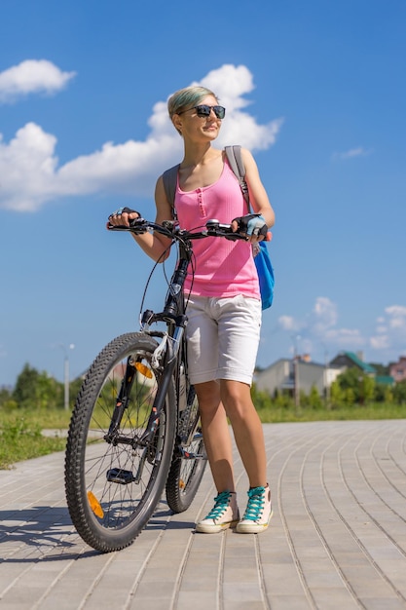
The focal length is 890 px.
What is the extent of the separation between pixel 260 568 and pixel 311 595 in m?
0.45

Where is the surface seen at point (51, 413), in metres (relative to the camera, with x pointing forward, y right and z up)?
(17.28, -2.95, -2.11)

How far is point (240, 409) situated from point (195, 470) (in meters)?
1.03

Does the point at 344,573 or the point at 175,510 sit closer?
the point at 344,573

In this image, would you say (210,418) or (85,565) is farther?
(210,418)

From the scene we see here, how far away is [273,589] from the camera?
331cm

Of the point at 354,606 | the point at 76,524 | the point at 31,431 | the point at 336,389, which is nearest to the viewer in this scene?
the point at 354,606

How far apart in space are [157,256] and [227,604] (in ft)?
6.99

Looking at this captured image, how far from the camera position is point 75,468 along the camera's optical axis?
12.0ft

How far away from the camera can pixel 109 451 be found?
165 inches

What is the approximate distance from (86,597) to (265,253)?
7.05 feet

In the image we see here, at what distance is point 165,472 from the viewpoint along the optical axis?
4.41 m

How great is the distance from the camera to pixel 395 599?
317cm

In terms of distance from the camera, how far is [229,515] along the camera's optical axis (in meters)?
4.56

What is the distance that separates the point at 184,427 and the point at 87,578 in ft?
4.25

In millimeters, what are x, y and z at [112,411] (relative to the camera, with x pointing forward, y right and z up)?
(4082, -415, -489)

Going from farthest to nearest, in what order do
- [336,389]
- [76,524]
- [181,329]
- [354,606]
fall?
1. [336,389]
2. [181,329]
3. [76,524]
4. [354,606]

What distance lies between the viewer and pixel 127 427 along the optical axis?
412cm

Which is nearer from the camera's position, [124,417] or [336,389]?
[124,417]

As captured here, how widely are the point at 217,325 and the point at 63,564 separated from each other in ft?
4.87

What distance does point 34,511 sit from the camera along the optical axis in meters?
5.34

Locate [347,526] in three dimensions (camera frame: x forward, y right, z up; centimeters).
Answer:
(465, 75, -116)

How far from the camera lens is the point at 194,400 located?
4.86m
